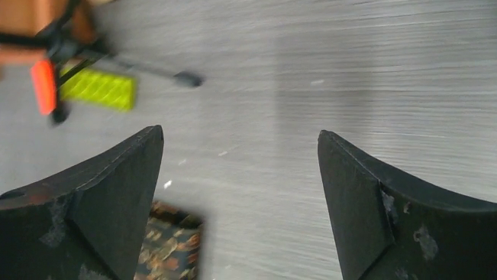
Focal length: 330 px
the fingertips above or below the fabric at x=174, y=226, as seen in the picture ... above
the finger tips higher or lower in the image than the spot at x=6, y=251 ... higher
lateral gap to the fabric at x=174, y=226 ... left: 6 cm
